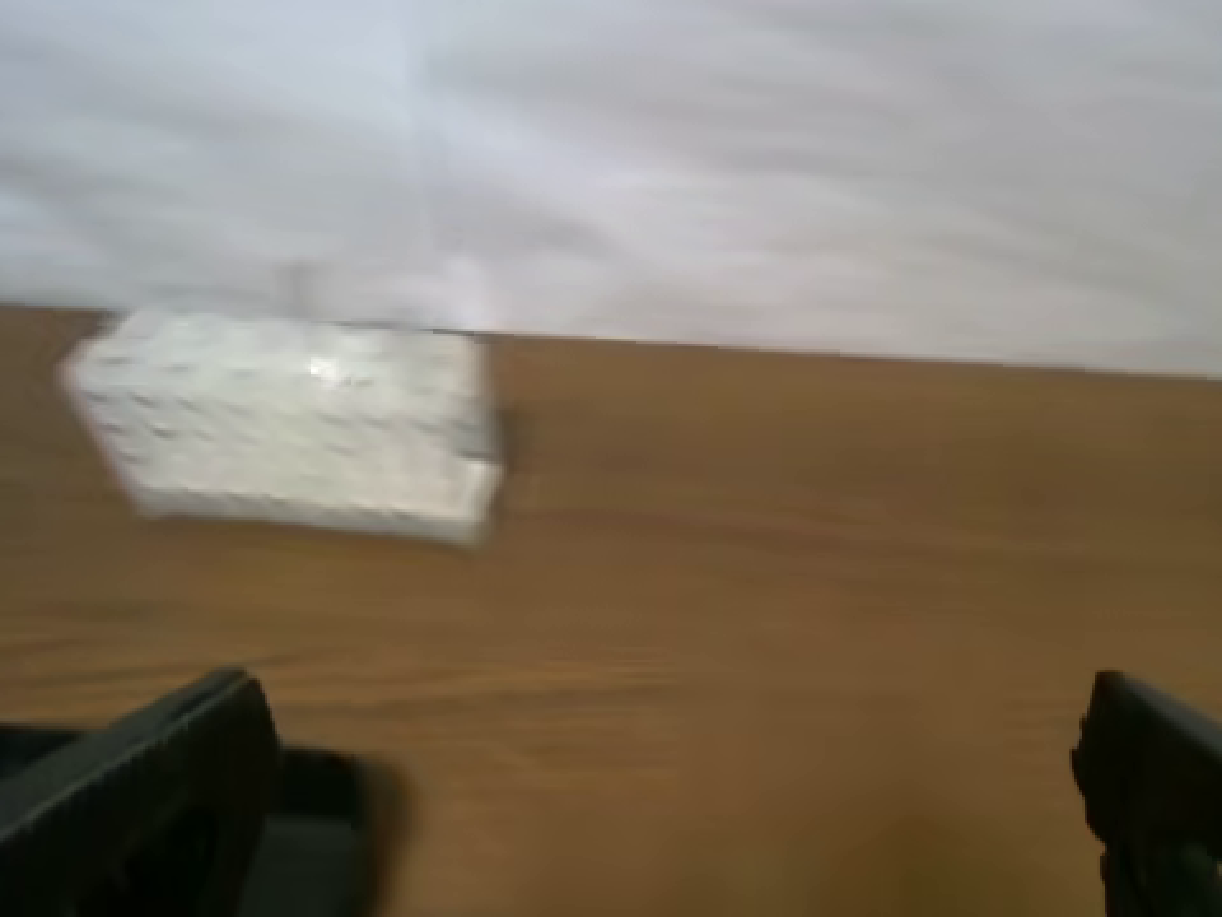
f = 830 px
The width of the white perforated rack is 10.3cm.
Based on the photo, the length of the white perforated rack is estimated at 19.2cm.
The distance from the camera to the white perforated rack is 38.3cm.
